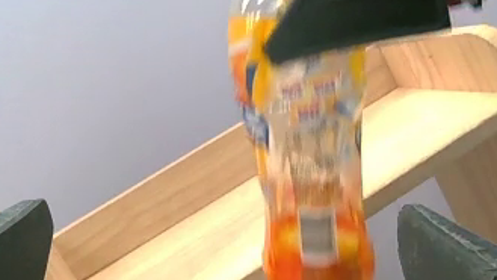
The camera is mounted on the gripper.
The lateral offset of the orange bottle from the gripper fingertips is 0.04 metres to the right.
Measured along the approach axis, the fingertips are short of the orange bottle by 0.11 metres.
